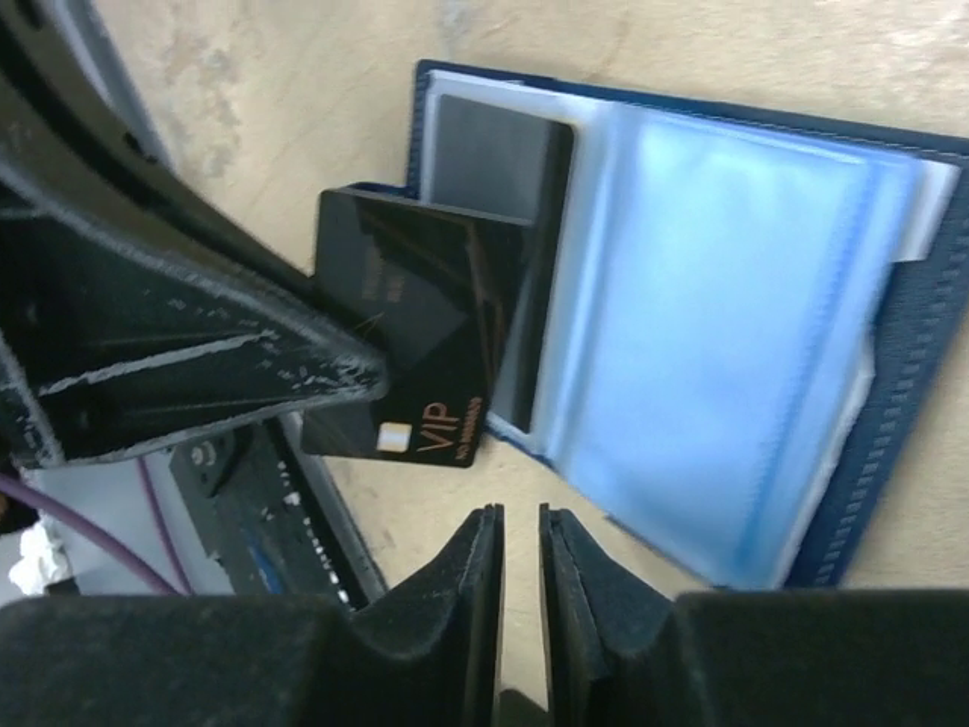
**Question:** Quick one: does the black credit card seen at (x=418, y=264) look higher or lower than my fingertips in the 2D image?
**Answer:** higher

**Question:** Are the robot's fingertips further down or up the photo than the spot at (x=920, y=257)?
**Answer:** down

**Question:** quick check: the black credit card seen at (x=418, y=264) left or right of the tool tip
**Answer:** left

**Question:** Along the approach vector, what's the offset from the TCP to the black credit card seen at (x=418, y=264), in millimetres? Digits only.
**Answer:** 60

